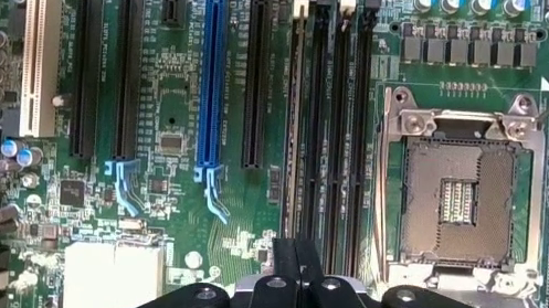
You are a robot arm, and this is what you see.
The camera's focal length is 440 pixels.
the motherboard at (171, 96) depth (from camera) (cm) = 20.8
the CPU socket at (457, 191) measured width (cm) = 4.8
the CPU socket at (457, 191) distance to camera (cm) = 20.0
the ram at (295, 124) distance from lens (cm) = 20.3
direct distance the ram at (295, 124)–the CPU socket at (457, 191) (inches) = 3.2
